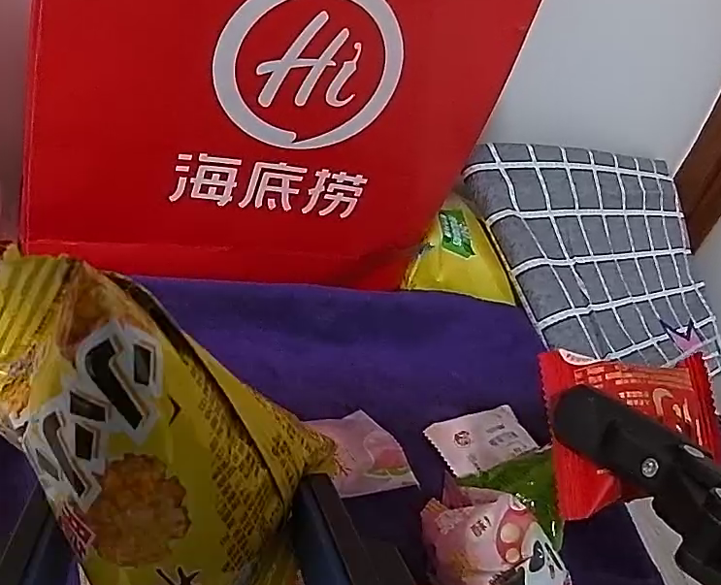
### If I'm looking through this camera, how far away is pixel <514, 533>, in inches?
9.0 inches.

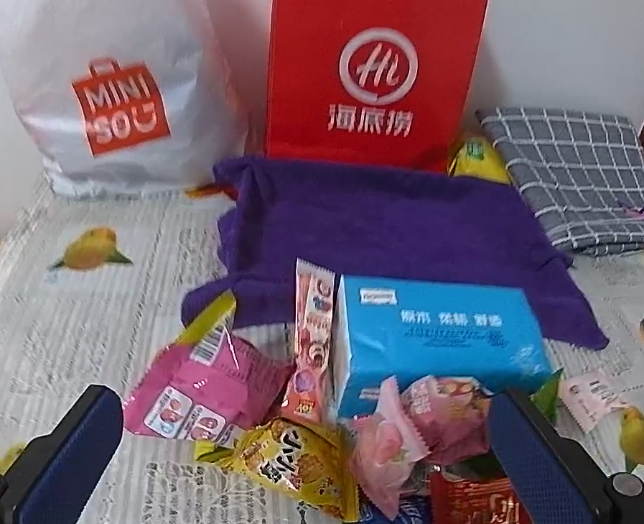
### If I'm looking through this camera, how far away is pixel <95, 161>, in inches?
16.3 inches.

